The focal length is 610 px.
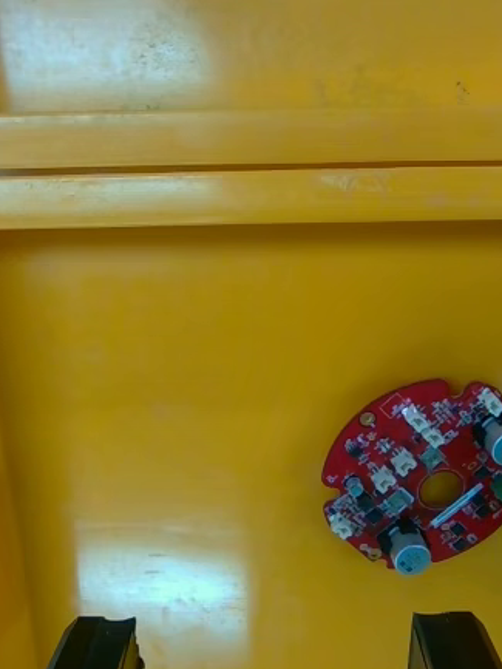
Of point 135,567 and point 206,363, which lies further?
point 135,567

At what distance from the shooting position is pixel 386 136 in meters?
0.169

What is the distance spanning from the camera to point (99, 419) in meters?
0.264

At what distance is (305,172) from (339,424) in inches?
4.77

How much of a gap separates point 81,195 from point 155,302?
0.250 feet

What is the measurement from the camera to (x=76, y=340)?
0.838ft

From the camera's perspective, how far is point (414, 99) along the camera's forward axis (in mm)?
226

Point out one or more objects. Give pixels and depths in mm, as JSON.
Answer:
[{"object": "circuit board", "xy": [430, 473], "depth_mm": 250}]

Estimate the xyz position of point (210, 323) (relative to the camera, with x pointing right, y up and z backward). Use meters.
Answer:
(-0.016, 0.004, -0.250)

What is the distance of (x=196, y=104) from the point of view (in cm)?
23.2

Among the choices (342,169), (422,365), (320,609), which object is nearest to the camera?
(342,169)

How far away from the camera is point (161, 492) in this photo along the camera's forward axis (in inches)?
10.65

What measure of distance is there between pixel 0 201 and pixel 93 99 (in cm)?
7.4

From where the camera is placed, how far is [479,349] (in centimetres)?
24.6

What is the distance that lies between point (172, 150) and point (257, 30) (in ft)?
0.266

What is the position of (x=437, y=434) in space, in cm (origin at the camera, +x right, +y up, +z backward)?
(7.6, -4.1, -24.2)

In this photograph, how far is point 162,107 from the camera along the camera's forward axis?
23.2 centimetres

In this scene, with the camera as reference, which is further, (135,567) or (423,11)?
(135,567)
